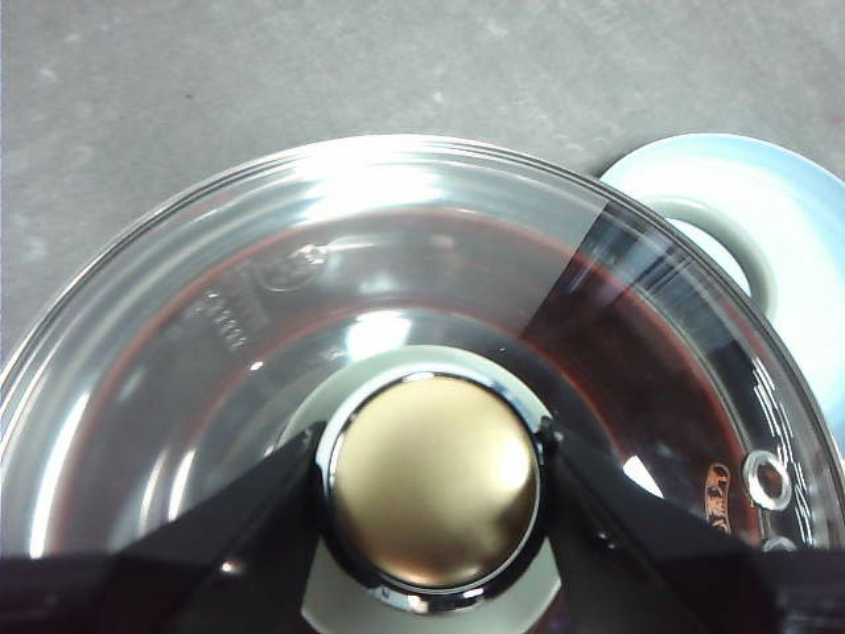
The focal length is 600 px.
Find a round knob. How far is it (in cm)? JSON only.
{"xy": [436, 489], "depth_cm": 10.9}
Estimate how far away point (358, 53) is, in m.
0.399
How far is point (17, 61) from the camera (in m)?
0.378
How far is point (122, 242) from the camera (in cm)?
18.0
